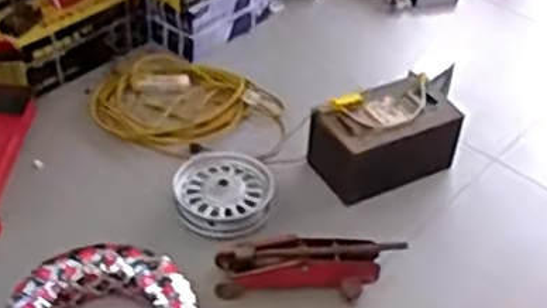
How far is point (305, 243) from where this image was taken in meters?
2.231

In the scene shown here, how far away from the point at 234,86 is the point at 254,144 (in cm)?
25.3

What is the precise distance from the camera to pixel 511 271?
2.439 metres

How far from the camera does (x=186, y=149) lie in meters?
2.718

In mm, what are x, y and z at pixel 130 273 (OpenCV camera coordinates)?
(-369, 308, 2148)

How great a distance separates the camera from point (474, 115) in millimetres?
2766

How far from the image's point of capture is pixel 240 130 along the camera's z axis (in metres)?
2.724

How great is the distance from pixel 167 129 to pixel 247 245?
609 mm

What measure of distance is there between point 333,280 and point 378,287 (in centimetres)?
34.6

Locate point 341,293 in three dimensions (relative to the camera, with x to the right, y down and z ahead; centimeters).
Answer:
(18.0, 36.5, 216.0)

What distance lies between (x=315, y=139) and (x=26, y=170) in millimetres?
923

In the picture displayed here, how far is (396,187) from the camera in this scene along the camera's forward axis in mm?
2513

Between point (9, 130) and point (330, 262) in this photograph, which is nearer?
point (330, 262)

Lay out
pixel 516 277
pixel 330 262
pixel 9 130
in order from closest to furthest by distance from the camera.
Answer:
pixel 330 262 < pixel 516 277 < pixel 9 130

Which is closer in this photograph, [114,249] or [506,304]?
[114,249]

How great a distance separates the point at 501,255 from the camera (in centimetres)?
246.0

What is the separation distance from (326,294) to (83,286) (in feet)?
2.084

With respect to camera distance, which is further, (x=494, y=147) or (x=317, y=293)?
(x=494, y=147)

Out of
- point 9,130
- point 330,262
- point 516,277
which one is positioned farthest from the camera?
point 9,130

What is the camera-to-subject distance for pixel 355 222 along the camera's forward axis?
247.1 cm

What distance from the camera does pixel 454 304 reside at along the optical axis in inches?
96.67

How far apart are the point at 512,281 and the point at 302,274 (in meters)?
0.696

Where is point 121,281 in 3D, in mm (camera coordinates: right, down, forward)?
(-393, 332, 2160)
